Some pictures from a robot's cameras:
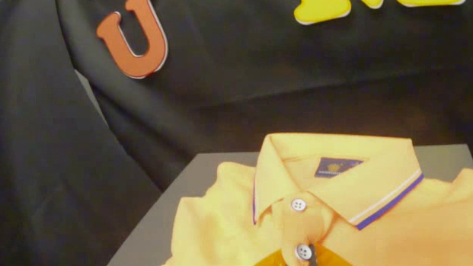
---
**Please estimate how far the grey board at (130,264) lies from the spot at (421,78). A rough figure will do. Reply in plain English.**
That's roughly 64 centimeters.

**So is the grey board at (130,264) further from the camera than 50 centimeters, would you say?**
No

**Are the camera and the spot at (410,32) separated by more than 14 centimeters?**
Yes

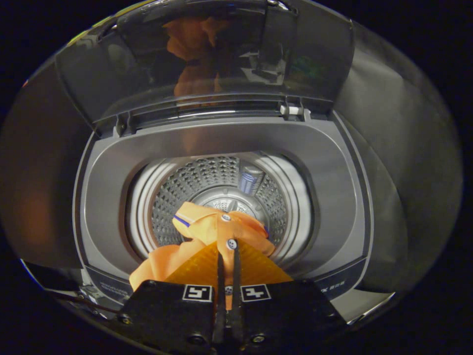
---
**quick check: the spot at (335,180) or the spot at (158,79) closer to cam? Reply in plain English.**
The spot at (158,79) is nearer.

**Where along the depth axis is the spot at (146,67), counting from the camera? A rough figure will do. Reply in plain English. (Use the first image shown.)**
The depth is 67 centimeters.

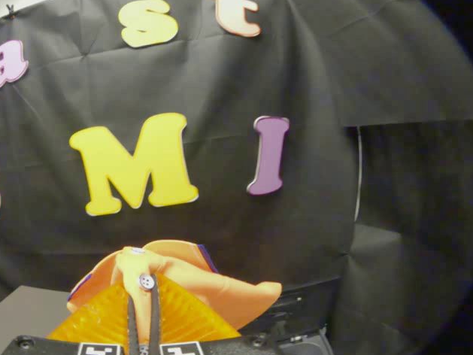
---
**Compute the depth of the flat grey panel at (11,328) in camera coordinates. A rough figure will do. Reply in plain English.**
It's roughly 22 centimeters from the lens.

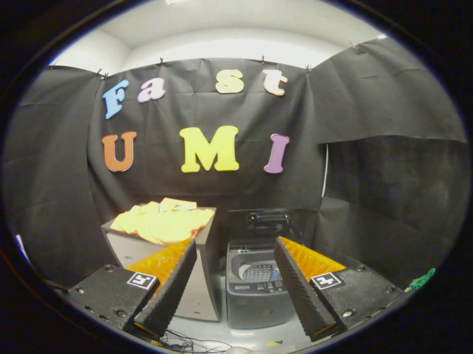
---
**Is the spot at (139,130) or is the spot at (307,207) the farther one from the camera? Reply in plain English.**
I'd go with the spot at (307,207).

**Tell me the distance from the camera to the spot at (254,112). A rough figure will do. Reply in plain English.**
Its depth is about 92 centimeters.

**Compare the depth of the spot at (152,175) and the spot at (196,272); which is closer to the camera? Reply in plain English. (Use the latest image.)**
The spot at (196,272) is closest.

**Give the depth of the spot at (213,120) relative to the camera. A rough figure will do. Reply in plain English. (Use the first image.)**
It's about 71 centimeters away.

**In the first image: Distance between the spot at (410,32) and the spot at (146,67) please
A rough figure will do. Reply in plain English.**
The distance is about 68 centimeters.

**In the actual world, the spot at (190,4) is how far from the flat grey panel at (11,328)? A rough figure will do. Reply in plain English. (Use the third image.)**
It comes to 114 centimeters.

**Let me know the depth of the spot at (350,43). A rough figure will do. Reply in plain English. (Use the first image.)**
Maybe 43 centimeters.

